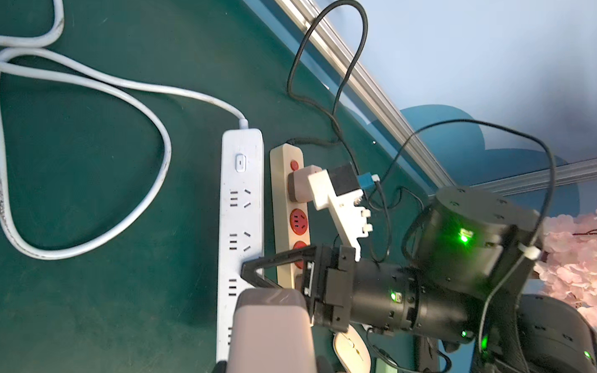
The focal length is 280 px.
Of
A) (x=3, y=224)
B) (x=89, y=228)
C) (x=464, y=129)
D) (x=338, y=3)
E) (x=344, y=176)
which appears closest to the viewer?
(x=3, y=224)

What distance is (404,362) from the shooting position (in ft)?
1.968

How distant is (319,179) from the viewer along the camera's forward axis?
31.3 centimetres

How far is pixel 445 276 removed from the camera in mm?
244

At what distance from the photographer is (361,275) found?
257 millimetres

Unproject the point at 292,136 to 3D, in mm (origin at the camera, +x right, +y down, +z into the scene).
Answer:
(-13, -75, 476)

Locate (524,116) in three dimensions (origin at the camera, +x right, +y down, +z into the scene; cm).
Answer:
(46.4, -13.5, 65.0)

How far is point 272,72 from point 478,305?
0.398m

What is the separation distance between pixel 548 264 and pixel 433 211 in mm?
490

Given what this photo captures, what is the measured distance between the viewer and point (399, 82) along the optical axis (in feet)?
1.951

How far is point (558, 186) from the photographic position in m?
0.792

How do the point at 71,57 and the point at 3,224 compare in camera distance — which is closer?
the point at 3,224

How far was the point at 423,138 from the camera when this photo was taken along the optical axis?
0.728 metres

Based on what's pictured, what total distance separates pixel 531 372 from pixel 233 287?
23.6cm

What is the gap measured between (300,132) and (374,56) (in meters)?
0.201

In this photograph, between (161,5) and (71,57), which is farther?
(161,5)

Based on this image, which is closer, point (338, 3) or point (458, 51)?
point (338, 3)

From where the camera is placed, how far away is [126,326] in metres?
0.237

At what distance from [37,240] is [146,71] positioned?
0.634 ft

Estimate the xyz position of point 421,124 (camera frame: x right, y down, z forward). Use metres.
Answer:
(0.279, -0.129, 0.692)

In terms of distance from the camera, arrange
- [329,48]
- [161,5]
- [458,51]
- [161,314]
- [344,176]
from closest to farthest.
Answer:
[161,314]
[344,176]
[161,5]
[329,48]
[458,51]

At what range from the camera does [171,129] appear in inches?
12.28

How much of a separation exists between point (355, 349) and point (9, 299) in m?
0.440
